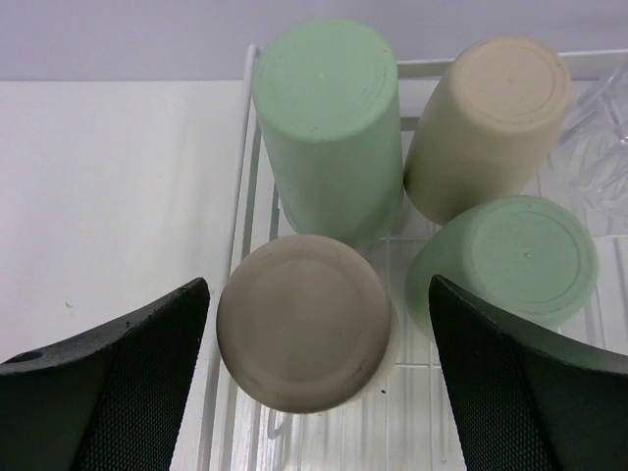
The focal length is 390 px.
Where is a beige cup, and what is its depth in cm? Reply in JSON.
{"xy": [487, 132], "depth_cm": 17.1}
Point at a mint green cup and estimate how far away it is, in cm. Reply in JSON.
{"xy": [326, 83], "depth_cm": 15.4}
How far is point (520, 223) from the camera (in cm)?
14.9
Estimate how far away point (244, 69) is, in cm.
34.9
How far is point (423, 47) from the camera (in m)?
0.31
